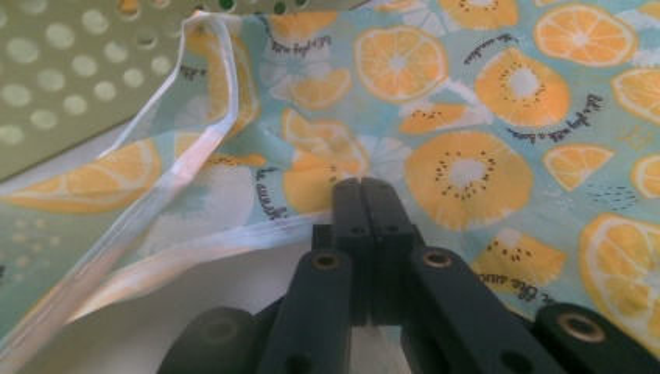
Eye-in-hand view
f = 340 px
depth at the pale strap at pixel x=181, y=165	0.119 m.
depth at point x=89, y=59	0.151 m.
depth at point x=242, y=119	0.148 m.
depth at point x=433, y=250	0.075 m.
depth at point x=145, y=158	0.122 m.
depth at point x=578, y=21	0.165 m.
